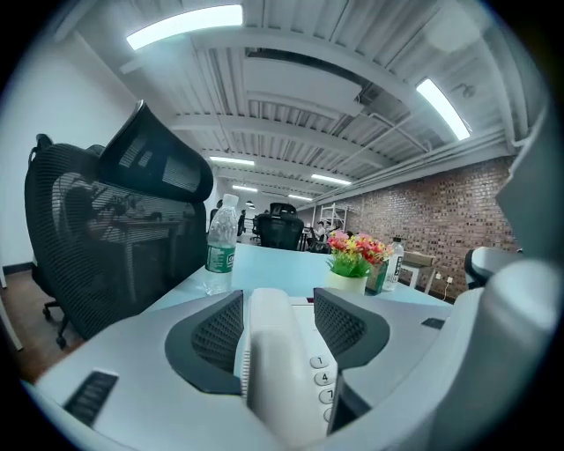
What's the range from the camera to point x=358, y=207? 440 cm
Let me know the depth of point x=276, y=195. 494 cm
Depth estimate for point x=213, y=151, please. 360 cm
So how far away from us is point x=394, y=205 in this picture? 299 cm
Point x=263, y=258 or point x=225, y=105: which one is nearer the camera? point x=263, y=258
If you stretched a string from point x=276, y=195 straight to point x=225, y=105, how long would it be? 339 cm
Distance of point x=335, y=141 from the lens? 255 cm
